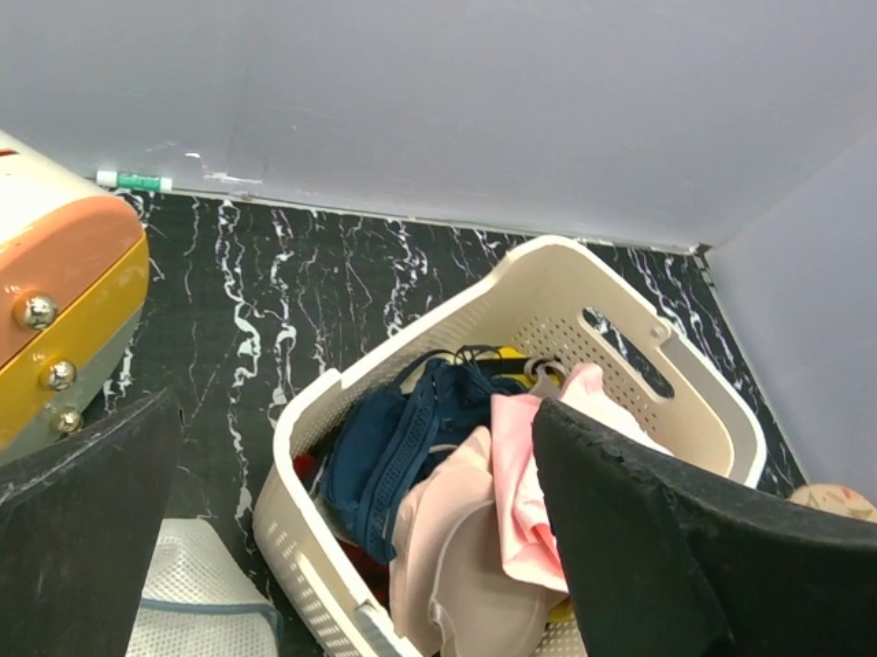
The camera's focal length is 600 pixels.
### Is the laundry bag at pixel (x=204, y=616) located on the left relative to the gripper in this image? Return a boolean.
True

### What's the z-distance of the pink garment at pixel (x=532, y=564) from the camera (mm)?
431 millimetres.

### how far is the pink garment at pixel (x=532, y=564) off the gripper centerline, left or right (mm)?
Right 126 millimetres.

### Tell me how far into the scene the laundry bag at pixel (x=204, y=616) sits, measured from the camera. Answer in mm.
415 millimetres.

